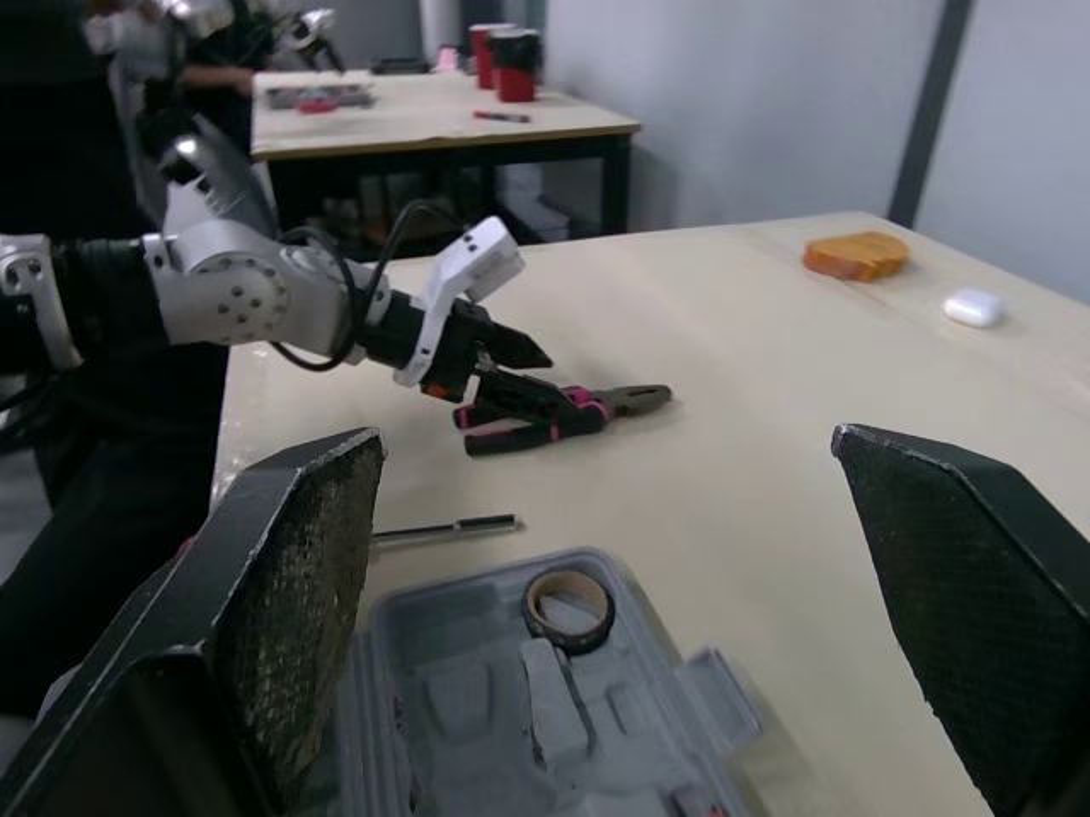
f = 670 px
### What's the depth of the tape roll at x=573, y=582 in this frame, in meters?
around 0.326 m

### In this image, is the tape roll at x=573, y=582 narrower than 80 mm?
yes

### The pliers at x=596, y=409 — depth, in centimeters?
around 44.3 cm

